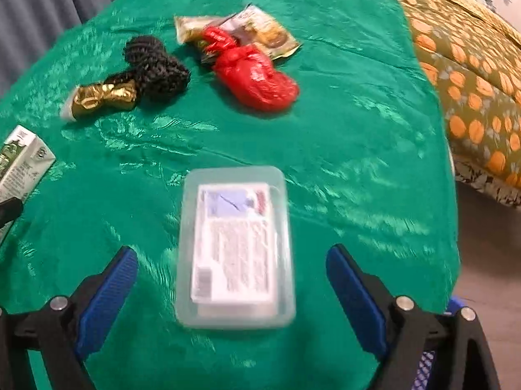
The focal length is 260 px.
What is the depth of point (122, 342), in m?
0.128
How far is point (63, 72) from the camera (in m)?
0.310
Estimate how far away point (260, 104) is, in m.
0.209
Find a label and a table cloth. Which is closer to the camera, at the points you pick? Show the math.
Label: at (236, 248), depth ~ 12.5 cm
Table cloth: at (355, 138), depth ~ 19.6 cm
Compare the depths: 12.5 < 19.6
Answer: label
